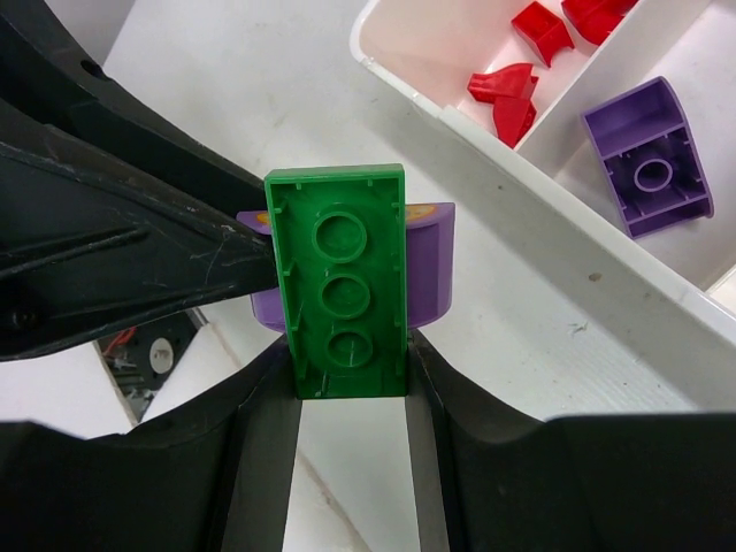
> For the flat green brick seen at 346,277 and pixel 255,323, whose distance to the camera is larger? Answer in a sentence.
For the flat green brick seen at 346,277 versus pixel 255,323, the deeper object is pixel 255,323.
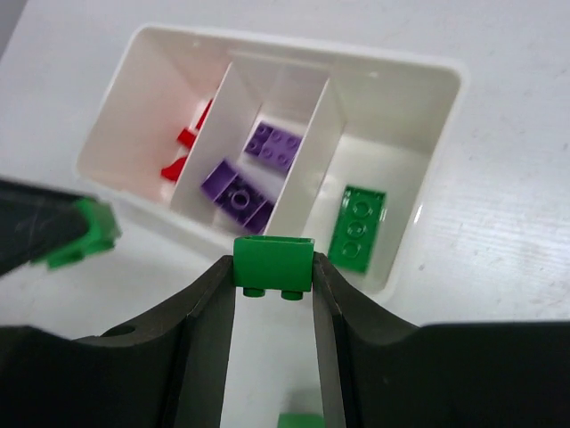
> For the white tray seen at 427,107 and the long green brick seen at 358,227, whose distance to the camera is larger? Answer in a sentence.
For the white tray seen at 427,107 versus the long green brick seen at 358,227, the deeper object is the long green brick.
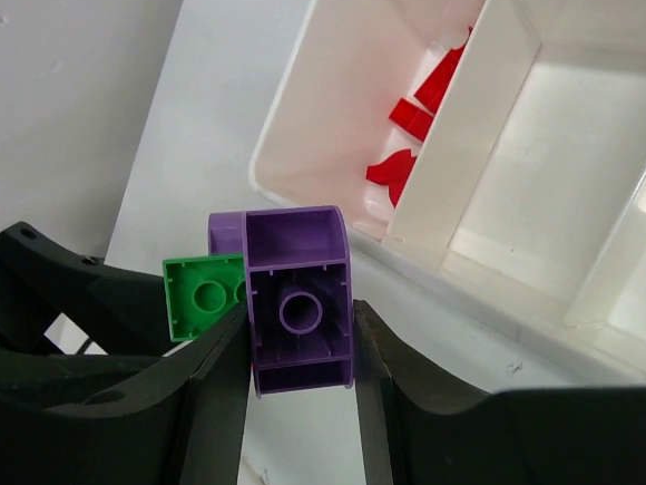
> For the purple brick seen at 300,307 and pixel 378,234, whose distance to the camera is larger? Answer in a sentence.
For the purple brick seen at 300,307 versus pixel 378,234, the deeper object is pixel 378,234.
